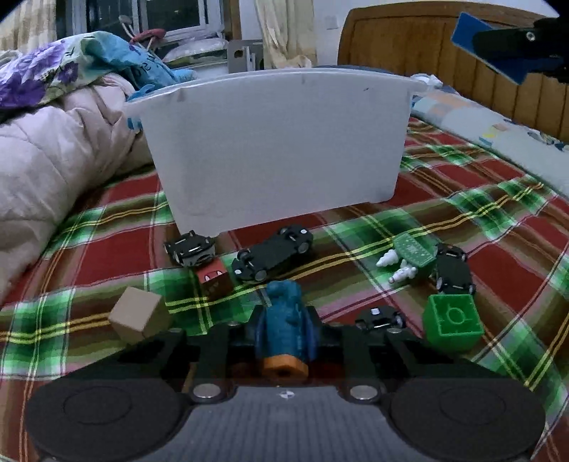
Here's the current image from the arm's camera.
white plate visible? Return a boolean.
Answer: False
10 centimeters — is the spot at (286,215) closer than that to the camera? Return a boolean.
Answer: False
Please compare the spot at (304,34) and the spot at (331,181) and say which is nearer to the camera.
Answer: The spot at (331,181).
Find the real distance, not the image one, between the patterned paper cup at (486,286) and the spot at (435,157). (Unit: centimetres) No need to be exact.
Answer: No patterned paper cup visible.
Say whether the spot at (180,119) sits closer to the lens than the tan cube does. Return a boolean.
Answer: False
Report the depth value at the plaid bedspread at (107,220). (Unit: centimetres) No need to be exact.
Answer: 28 centimeters.
